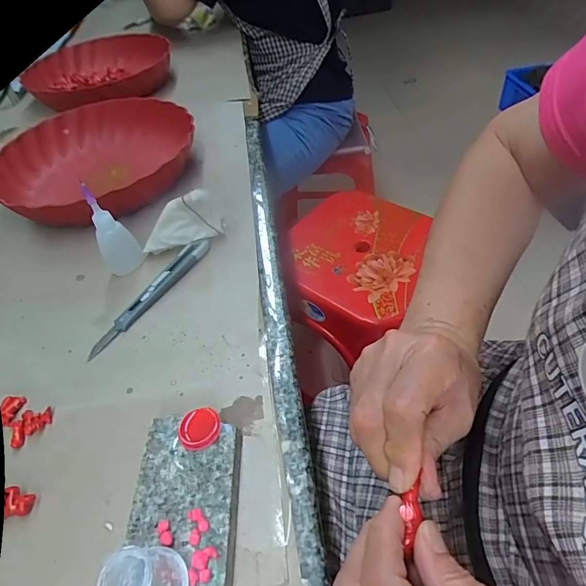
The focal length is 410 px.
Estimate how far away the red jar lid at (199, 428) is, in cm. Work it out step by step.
Opposite edges: (200, 407), (200, 450)
Physical size parallel to the image plane ≈ 2.8 cm
Size in the image = 450 − 407 = 43 px
Depth = focal length × physical size ÷ size in the image = 410 × 2.8 ÷ 43 = 26.7 cm
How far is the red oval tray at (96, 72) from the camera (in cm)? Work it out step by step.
Opposite edges: (21, 83), (171, 56)
Physical size parallel to the image plane ≈ 25.7 cm
Size in the image = √((171 − 21)² + (83 − 56)²) = 152 px
Depth = focal length × physical size ÷ size in the image = 410 × 25.7 ÷ 152 = 69.3 cm
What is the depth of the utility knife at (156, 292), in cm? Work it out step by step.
Opposite edges: (88, 359), (208, 239)
Physical size parallel to the image plane ≈ 15.6 cm
Size in the image = √((208 − 88)² + (359 − 239)²) = 170 px
Depth = focal length × physical size ÷ size in the image = 410 × 15.6 ÷ 170 = 37.6 cm
